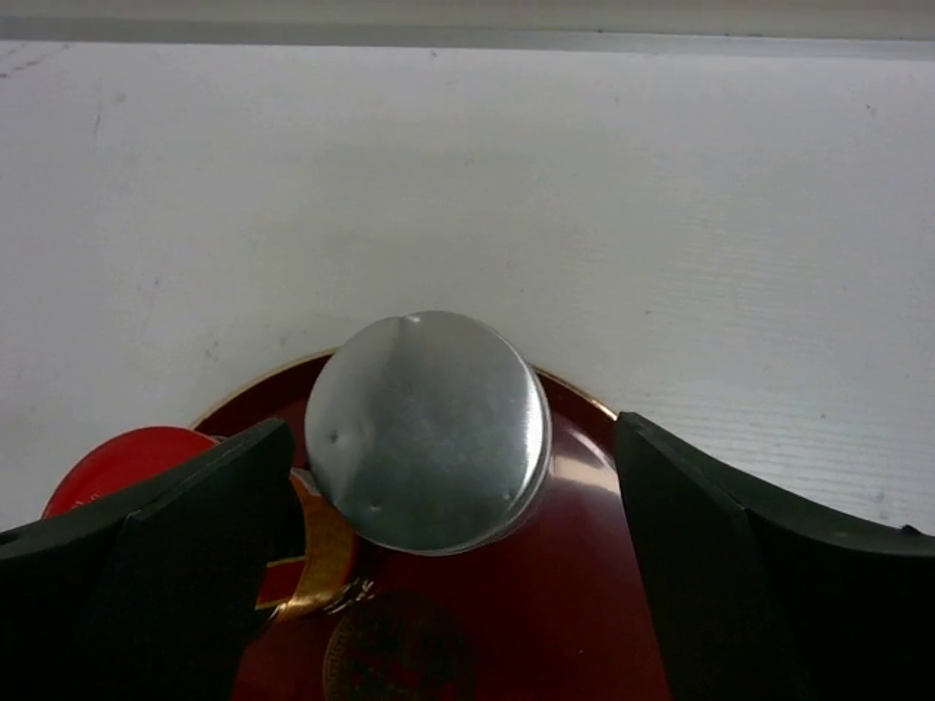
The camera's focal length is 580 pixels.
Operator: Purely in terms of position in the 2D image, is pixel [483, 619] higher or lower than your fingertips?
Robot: Lower.
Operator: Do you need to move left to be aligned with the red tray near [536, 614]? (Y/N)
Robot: N.
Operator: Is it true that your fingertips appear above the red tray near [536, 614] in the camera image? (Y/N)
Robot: Y.
